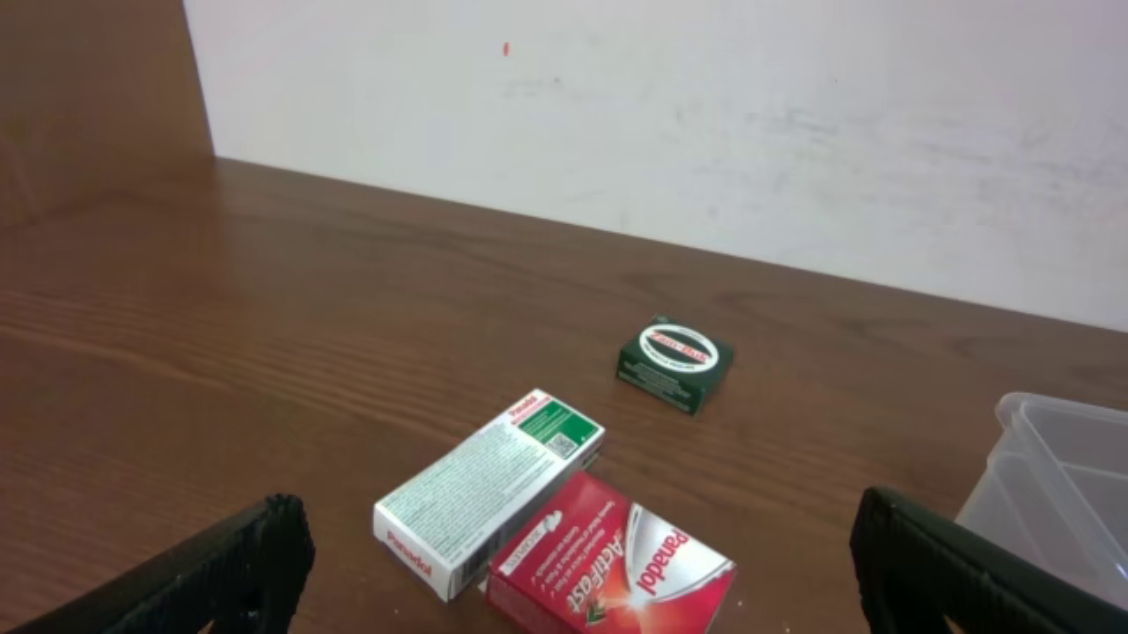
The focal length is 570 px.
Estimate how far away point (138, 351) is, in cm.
37.0
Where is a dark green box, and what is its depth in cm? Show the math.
Position in the image: (675, 361)
Endpoints: (632, 339), (716, 383)
Size in pixels = √((716 − 632)² + (383 − 339)²) = 95 px
Actual size ≈ 6.5 cm
Depth = focal length × actual size ÷ size in pixels = 570 × 6.5 ÷ 95 = 39.0 cm
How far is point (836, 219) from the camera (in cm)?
56.0
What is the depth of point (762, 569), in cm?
28.6
